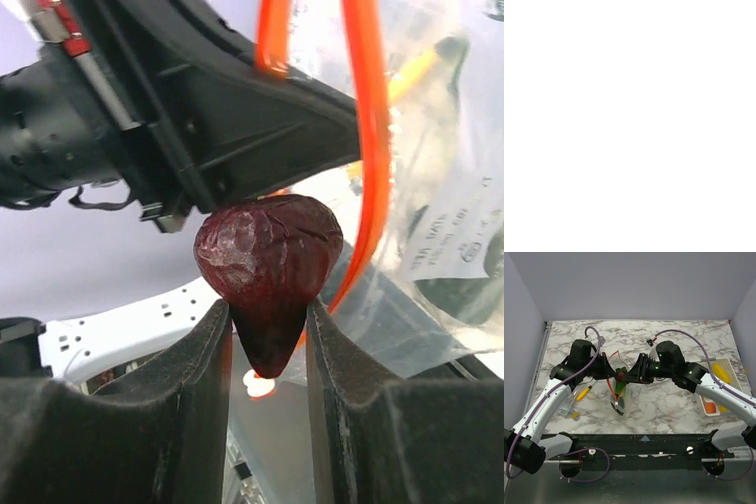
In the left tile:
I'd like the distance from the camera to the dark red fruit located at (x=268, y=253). 0.129m
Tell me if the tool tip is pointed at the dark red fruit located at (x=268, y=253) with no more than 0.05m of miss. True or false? true
